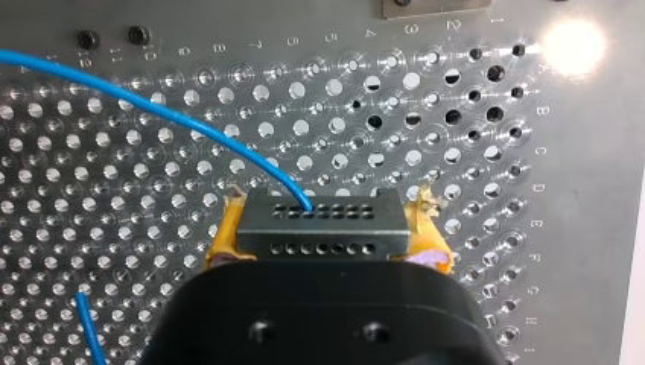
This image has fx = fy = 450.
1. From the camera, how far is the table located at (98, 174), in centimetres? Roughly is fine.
28 cm.
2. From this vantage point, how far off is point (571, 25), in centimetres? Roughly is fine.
22 cm.
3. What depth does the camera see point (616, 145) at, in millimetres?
230 mm.
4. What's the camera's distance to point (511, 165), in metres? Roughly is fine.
0.24 m.
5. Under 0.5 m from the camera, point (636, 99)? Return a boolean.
True
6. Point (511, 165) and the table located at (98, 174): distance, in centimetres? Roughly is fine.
24 cm.
